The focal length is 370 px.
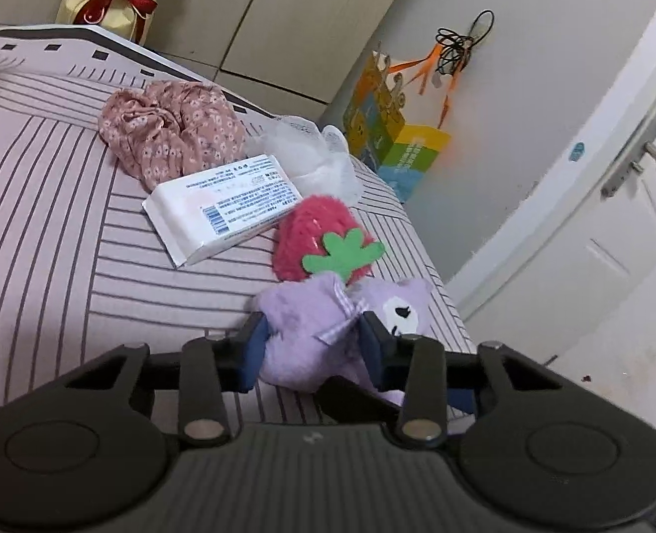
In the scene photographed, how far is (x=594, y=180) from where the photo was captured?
20.68 inches

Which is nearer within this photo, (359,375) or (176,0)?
(359,375)

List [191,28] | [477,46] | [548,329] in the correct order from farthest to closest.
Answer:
1. [548,329]
2. [191,28]
3. [477,46]

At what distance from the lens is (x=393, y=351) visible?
0.12 m

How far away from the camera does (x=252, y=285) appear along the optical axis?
0.20m

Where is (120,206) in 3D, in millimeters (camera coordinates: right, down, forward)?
(-112, -31, 178)

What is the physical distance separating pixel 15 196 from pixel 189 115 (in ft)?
0.38

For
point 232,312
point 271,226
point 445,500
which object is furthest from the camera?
point 271,226

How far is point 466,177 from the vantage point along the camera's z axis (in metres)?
0.62

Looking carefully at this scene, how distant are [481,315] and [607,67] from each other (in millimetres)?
553

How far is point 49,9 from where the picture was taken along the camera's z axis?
1.583 ft

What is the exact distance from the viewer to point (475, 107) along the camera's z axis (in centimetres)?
60.9

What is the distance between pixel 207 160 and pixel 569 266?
80.7 cm

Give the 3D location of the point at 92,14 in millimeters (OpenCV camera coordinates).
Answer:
(-389, -411, 416)

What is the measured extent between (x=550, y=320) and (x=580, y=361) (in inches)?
19.90

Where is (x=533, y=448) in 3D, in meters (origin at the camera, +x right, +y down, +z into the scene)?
(0.036, 0.033, 0.053)

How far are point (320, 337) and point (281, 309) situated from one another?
2.0 centimetres

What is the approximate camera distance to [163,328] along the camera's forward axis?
5.97 inches

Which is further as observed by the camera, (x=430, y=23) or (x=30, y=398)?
(x=430, y=23)

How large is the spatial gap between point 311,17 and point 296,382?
0.91 metres

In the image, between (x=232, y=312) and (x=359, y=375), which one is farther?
(x=232, y=312)

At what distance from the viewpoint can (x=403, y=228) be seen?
346 millimetres

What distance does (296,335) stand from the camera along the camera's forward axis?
5.87 inches
